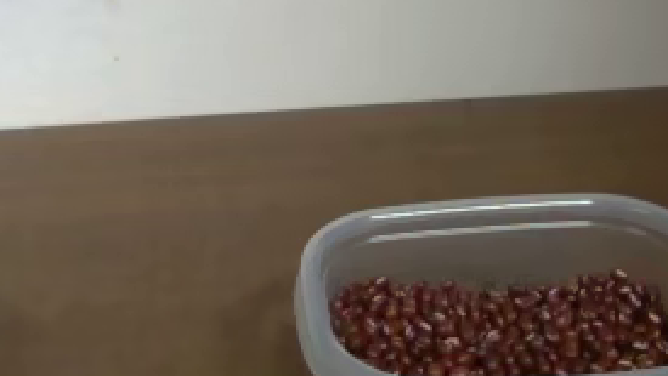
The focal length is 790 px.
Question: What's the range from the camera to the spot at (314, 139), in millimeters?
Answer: The depth is 575 millimeters.

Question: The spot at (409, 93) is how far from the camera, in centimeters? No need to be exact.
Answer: That's 63 centimeters.

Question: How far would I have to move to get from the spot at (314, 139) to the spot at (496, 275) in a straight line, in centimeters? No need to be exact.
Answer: roughly 25 centimeters

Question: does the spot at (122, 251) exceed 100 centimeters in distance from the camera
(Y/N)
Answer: N

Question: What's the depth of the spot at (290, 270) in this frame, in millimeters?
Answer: Roughly 431 millimeters.

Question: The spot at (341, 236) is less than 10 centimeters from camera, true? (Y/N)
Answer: N

